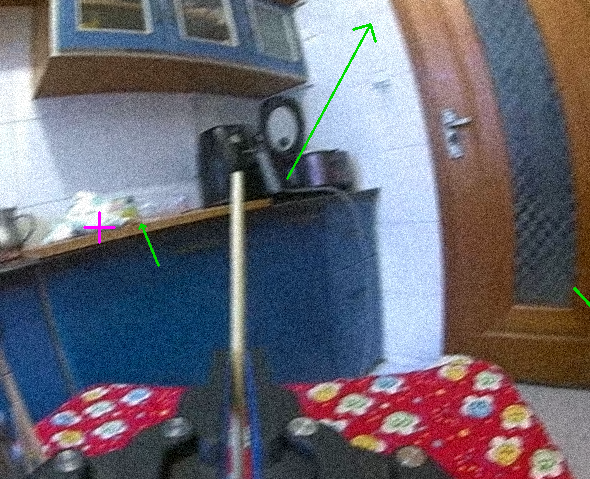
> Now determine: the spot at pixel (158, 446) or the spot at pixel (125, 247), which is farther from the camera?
the spot at pixel (125, 247)
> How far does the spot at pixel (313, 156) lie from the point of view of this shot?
132.2cm
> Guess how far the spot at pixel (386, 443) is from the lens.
27.6cm
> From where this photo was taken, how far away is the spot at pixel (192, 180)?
137.3cm
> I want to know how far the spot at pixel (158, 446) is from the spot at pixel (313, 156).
131.4cm
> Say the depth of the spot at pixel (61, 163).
96.4cm
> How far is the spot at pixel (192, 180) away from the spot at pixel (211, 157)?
25.4cm
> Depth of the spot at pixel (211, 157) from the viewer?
115.9cm
